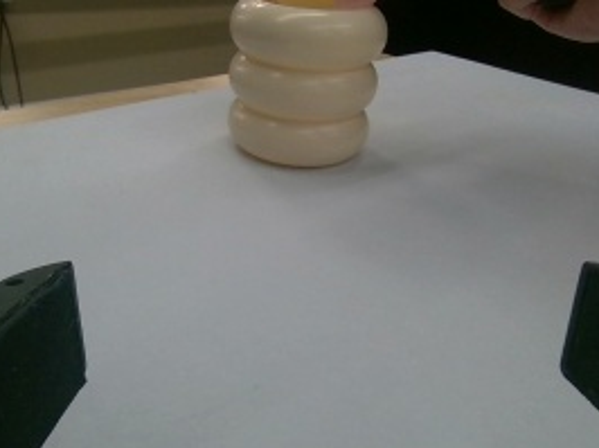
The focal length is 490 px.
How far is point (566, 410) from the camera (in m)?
0.182
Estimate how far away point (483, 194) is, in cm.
32.6
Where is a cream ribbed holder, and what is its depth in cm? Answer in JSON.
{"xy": [311, 41], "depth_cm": 28.7}
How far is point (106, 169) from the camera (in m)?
0.323
